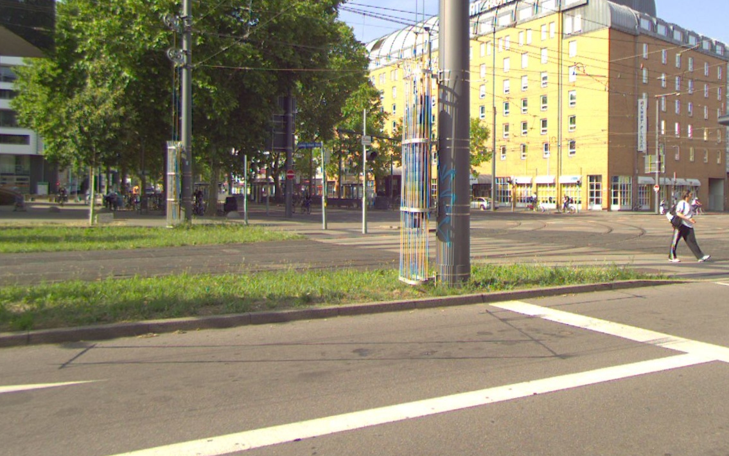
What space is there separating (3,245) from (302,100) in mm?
56493

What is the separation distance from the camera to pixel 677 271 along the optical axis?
419 inches

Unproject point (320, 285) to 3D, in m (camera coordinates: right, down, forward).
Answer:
(-0.61, 0.76, 8.87)

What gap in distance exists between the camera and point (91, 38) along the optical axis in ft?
106

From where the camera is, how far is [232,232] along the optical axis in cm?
2086

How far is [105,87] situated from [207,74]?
6.82 meters

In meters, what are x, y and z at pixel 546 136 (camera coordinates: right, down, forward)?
(21.86, -10.47, 74.25)

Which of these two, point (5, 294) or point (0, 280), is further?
point (0, 280)

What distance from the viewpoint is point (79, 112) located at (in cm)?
2864

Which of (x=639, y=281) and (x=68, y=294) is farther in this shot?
(x=639, y=281)

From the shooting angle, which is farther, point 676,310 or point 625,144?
point 625,144

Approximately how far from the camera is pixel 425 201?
28.2 ft

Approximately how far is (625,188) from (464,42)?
6768 cm

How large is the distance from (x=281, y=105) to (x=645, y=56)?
50228 mm

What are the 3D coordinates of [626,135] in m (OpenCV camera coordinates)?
(29.70, -10.01, 69.61)

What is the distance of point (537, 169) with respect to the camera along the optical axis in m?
75.8

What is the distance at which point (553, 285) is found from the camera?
8682 millimetres

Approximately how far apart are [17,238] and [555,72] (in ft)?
215

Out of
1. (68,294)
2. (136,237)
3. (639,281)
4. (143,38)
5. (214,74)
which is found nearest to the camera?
(68,294)

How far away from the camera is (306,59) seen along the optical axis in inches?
1516

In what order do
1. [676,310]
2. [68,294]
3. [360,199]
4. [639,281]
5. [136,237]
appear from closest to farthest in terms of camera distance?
[676,310]
[68,294]
[639,281]
[136,237]
[360,199]

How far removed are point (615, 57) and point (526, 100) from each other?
483 inches

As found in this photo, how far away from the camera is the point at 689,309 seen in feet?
24.4
